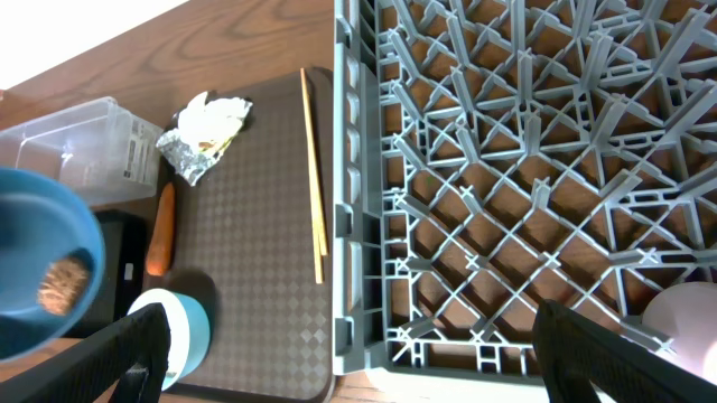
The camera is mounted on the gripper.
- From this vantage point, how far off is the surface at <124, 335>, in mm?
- roughly 78mm
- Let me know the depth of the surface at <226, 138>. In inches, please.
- roughly 19.8in
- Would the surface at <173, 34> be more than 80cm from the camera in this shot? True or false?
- false
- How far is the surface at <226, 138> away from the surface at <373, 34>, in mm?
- roughly 241mm
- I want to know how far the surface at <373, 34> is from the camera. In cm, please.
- roughly 42.5cm
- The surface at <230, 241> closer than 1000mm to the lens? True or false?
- true
